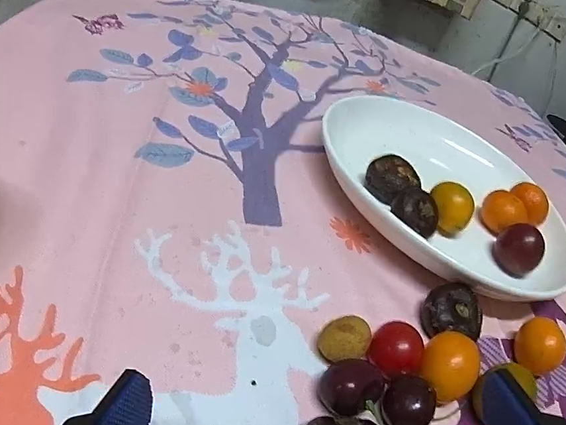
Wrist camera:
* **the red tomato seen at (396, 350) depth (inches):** 8
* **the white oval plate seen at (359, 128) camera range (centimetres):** 36
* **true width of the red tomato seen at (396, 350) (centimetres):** 3
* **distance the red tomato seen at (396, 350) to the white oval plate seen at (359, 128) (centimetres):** 23
